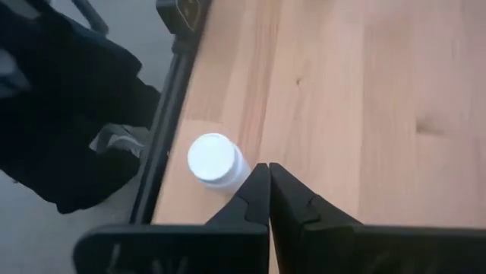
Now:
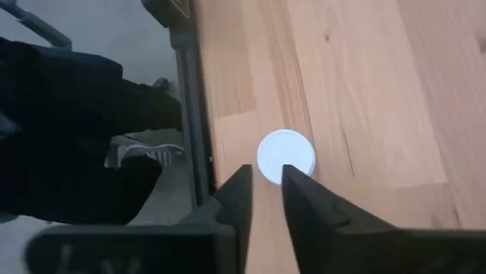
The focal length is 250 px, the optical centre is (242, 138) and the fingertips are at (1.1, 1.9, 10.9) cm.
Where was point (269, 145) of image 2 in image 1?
[201, 148]
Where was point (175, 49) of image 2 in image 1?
[174, 53]
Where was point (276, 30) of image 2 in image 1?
[259, 64]
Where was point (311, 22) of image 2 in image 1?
[290, 66]
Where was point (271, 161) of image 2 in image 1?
[202, 163]
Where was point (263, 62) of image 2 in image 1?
[240, 87]
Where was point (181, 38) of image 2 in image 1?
[182, 44]
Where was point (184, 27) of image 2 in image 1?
[187, 37]
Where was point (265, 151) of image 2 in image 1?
[197, 152]
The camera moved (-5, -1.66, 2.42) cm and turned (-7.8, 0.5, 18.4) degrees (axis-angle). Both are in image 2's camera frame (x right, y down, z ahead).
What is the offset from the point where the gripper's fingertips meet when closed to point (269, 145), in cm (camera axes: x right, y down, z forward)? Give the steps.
In image 1: (201, 148)
Lens distortion: small
With the camera's turn undone = (201, 148) rotated by (7.8, -0.5, -18.4) degrees = (199, 127)
Shift in x = 199 - 269 = -70 px
Pixels from centre = 199 - 242 = -43 px
Depth = (focal length * move right - pixels from centre * move ahead) / shift = (250 * (-5) - (-43) * 2.42) / (-70) = (-1250 - (-104.06)) / (-70) = -1145.94 / (-70) = 16.4 cm
Right of the camera = (x - centre x) * depth / focal length = (269 - 242) * 16.4 / 250 = 1.8 cm
Down from the camera = (y - centre y) * depth / focal length = (145 - 138) * 16.4 / 250 = 0.5 cm
Offset = (right, down, depth) - fingertips = (1.8, 0.5, 16.4) - (1.1, 1.9, 10.9) = (0.7, -1.4, 5.5) cm
Between the fingers? no
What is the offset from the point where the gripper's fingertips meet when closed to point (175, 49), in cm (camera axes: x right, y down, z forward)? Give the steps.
In image 1: (174, 53)
Lens distortion: small
With the camera's turn undone = (174, 53) rotated by (7.8, -0.5, -18.4) degrees = (138, 42)
Shift in x = 138 - 175 = -37 px
Pixels from centre = 138 - 242 = -104 px
Depth = (focal length * move right - pixels from centre * move ahead) / shift = (250 * (-5) - (-104) * 2.42) / (-37) = (-1250 - (-251.68)) / (-37) = -998.32 / (-37) = 27.0 cm
Right of the camera = (x - centre x) * depth / focal length = (175 - 242) * 27.0 / 250 = -7.2 cm
Down from the camera = (y - centre y) * depth / focal length = (49 - 138) * 27.0 / 250 = -9.6 cm
Offset = (right, down, depth) - fingertips = (-7.2, -9.6, 27.0) - (1.1, 1.9, 10.9) = (-8.3, -11.5, 16.1) cm
Between the fingers? no
